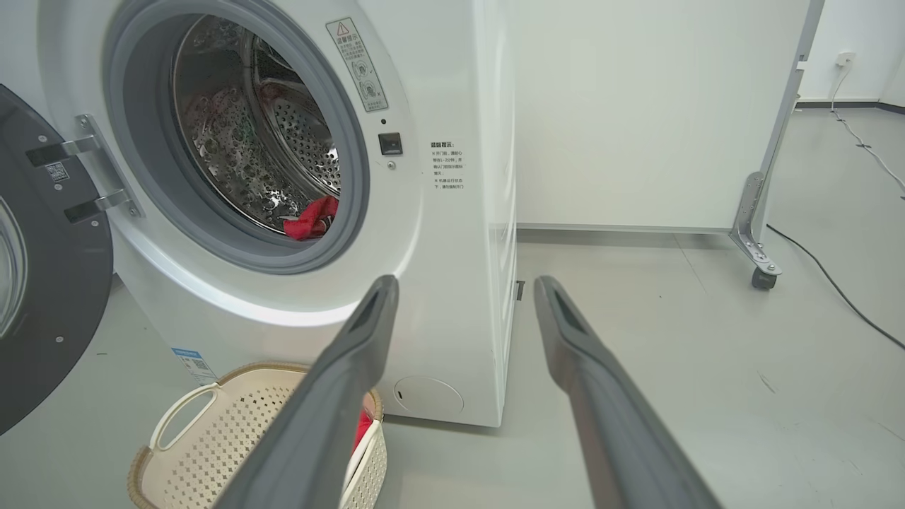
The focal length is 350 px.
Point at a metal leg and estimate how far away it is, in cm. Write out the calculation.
Position in the image: (768, 269)
Edge pixels: (743, 188), (762, 288)
Size in the image = √((762 - 743)² + (288 - 188)²) = 102 px
Actual size ≈ 23.4 cm
Depth = focal length × actual size / size in the image = 350 × 23.4 / 102 = 80.3 cm
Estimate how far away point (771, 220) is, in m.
1.011
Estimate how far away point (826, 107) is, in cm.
203.0
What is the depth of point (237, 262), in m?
0.461
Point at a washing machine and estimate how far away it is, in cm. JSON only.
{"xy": [208, 115], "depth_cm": 56.3}
